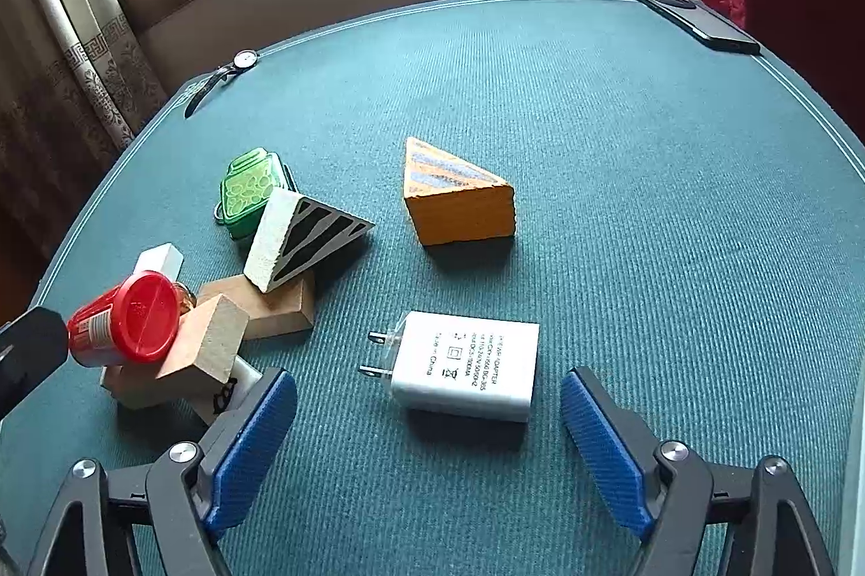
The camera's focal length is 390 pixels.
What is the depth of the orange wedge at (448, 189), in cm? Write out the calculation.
Physical size ~ 4.1 cm
Edges: (403, 192), (512, 186)
Size in the image = sqrt((512 - 403)**2 + (192 - 186)**2) = 109 px
Depth = focal length * physical size / size in the image = 390 * 4.1 / 109 = 14.7 cm
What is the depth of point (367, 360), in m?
0.145
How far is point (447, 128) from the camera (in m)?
0.222
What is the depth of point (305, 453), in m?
0.126
